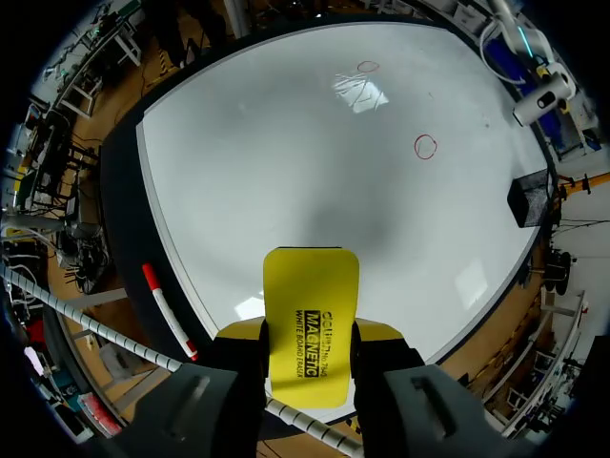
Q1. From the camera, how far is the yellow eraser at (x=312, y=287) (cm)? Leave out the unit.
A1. 9

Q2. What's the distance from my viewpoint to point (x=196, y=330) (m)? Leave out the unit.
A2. 0.21

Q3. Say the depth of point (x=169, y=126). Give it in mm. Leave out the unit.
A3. 217

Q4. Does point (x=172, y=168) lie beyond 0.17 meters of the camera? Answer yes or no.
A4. Yes.

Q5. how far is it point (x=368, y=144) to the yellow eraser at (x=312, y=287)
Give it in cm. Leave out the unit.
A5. 19

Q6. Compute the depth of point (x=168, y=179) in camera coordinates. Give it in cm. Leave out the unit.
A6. 21

